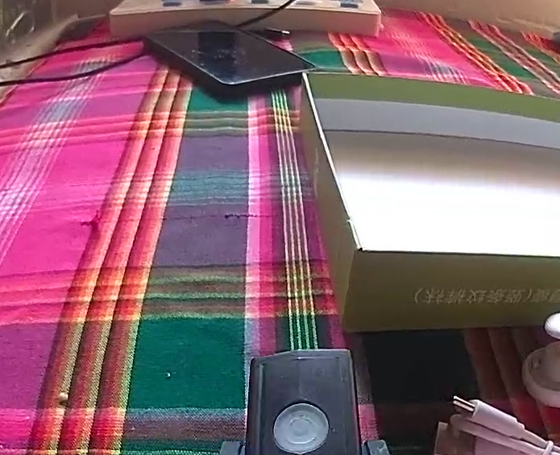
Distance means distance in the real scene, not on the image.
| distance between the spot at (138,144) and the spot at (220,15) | 23.1 centimeters |
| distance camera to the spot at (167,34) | 39.6 centimeters |
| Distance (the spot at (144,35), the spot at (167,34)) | 5.6 centimeters |
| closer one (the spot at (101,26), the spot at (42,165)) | the spot at (42,165) |
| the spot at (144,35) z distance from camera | 43.7 centimeters |
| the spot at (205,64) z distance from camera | 33.0 centimeters |
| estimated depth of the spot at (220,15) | 43.4 centimeters |
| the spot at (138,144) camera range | 26.2 centimeters |
